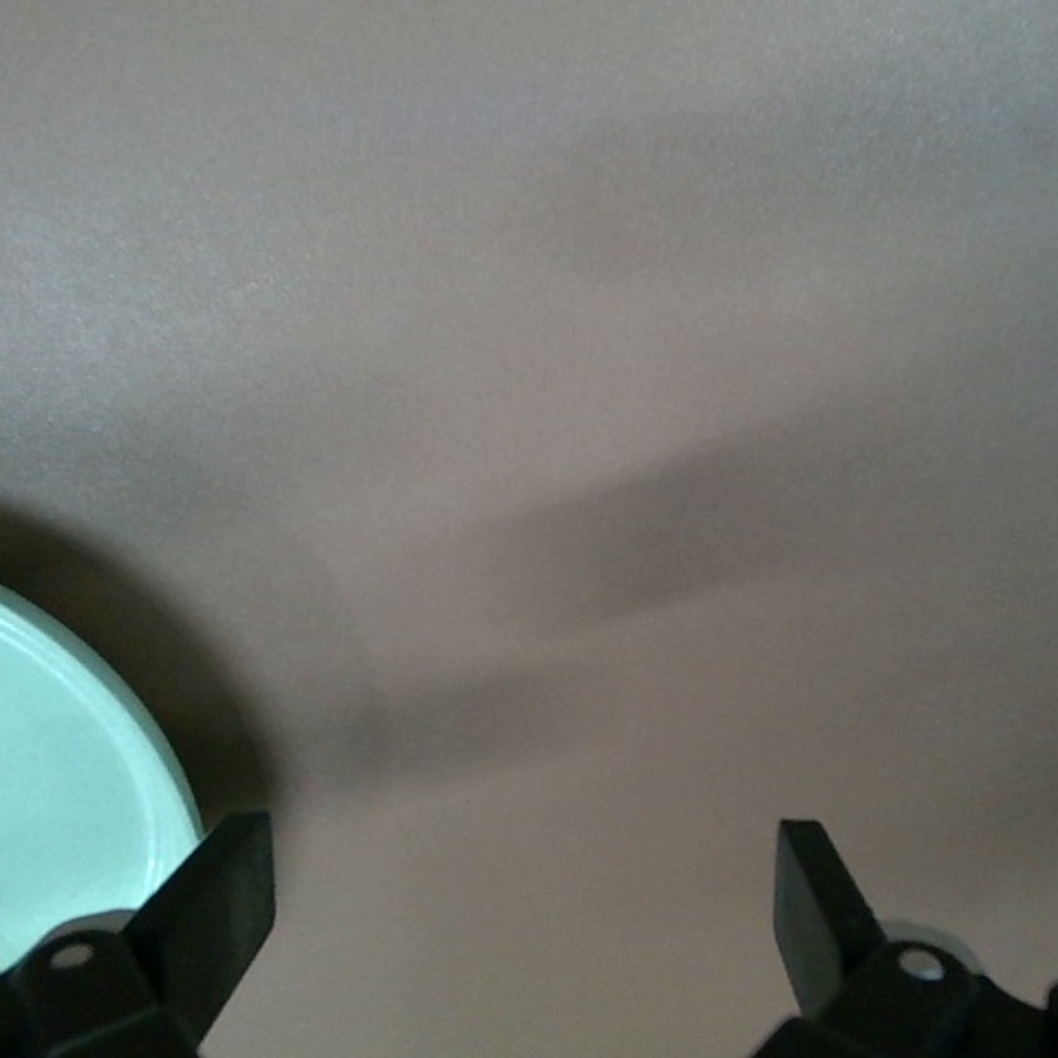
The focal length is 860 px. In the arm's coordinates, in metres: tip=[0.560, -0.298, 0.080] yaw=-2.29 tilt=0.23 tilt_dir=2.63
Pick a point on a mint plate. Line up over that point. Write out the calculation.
Mint plate: pixel (1, 748)
Where the gripper would land: (529, 663)
Offset right in the picture ~ -0.153 m
Offset up in the picture ~ -0.020 m
Picture right, in the arm's axes = (cos(yaw), sin(yaw)) = (cos(-2.29), sin(-2.29)) = (-0.659, -0.752)
Picture up, in the arm's axes = (-sin(yaw), cos(yaw)) = (0.752, -0.659)
Move = offset right * picture right + offset up * picture up = -0.153 * (-0.659, -0.752) + (-0.020) * (0.752, -0.659) = (0.086, 0.128) m
Goal = tip + move = (0.560, -0.298) + (0.086, 0.128) = (0.646, -0.170) m
Distance to move = sqrt(0.086**2 + 0.128**2) = 0.154 m
Lined up before moving (within 0.02 m)? 0.154 >= 0.02, so no
